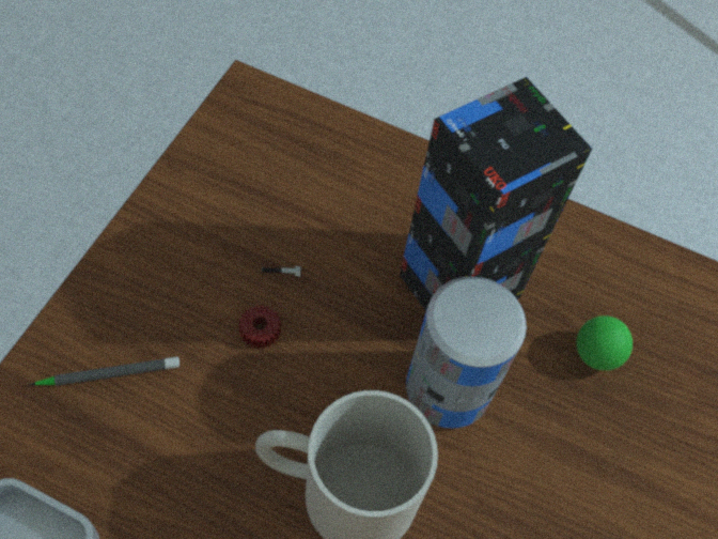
Looking through the camera, the box @ <492, 190> is about 516 mm away.
The distance from the gear @ <256, 319> to the can @ <464, 350> is 194 mm.
The depth of the can @ <464, 350> is 544 mm.
